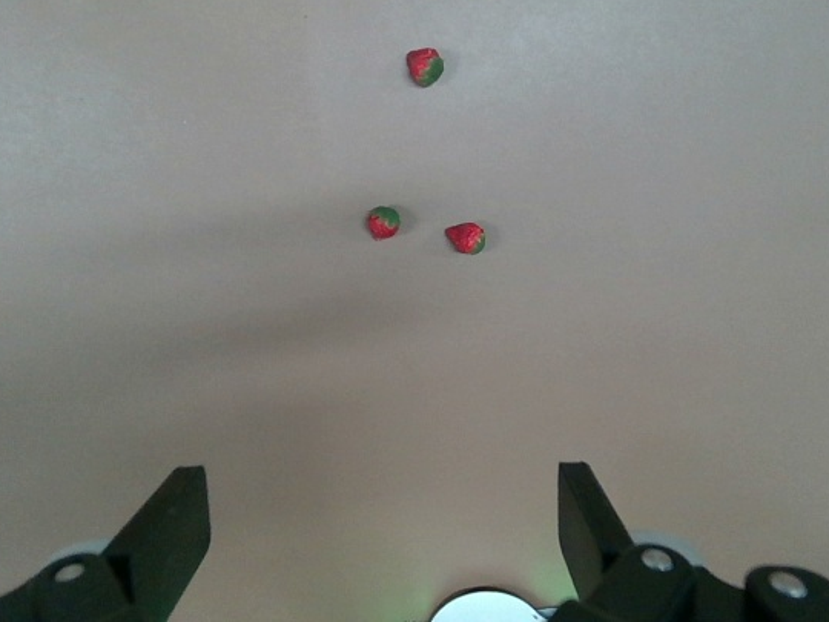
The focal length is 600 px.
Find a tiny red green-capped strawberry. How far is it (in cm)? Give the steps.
Pixel: (424, 62)
Edges: (425, 48), (425, 86)
Size in pixels = 86 - 48 = 38 px
Real size ~ 3.5 cm
Distance = focal length * real size / size in pixels = 600 * 3.5 / 38 = 55.3 cm
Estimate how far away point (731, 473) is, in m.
0.681
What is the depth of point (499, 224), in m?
0.612
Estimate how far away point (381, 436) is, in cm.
67.4
